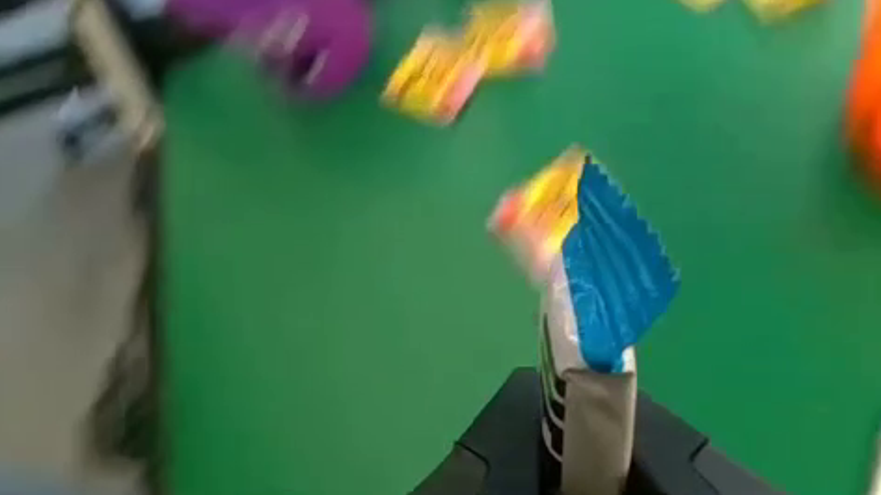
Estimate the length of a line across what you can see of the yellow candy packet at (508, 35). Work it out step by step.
Real size ~ 9.0 cm
Edge pixels: (462, 39), (553, 32)
Size in the image = sqrt((553 - 462)**2 + (39 - 32)**2) = 91 px
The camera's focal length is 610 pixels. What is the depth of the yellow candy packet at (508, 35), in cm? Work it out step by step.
Depth = focal length * real size / size in the image = 610 * 9.0 / 91 = 60.3 cm
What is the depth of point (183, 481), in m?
0.451
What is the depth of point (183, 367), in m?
0.493
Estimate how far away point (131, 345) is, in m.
0.508
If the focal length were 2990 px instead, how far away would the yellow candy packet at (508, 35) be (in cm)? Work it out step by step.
Depth = focal length * real size / size in the image = 2990 * 9.0 / 91 = 295.7 cm
